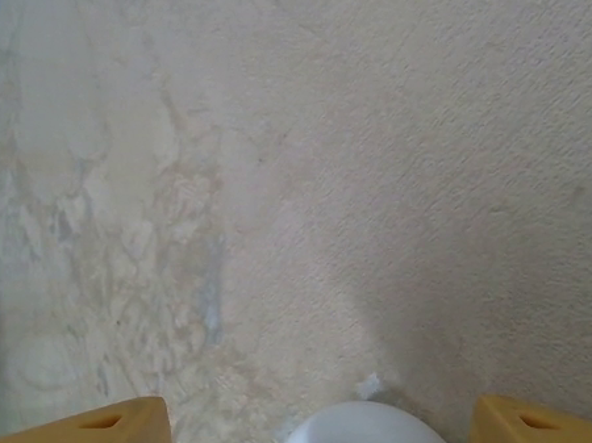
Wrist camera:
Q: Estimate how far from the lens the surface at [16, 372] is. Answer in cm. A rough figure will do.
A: 28
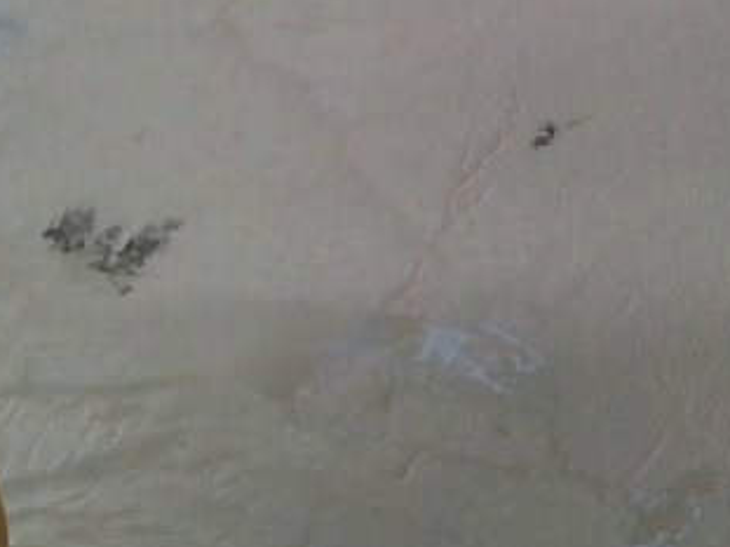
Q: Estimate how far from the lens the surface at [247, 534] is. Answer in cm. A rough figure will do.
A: 17
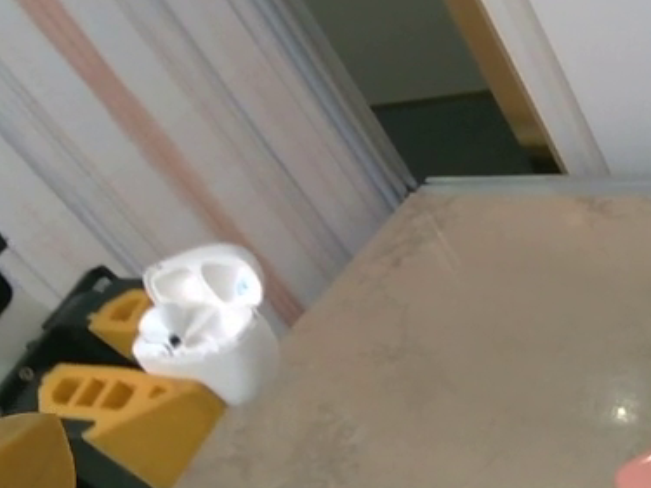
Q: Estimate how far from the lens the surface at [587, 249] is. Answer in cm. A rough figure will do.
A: 66
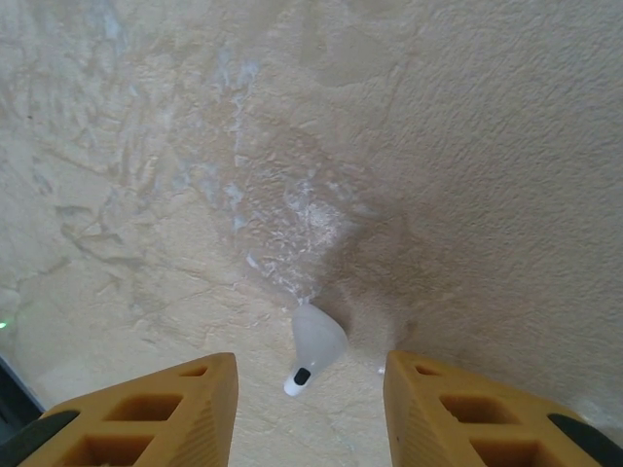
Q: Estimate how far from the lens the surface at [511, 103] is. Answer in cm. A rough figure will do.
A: 7
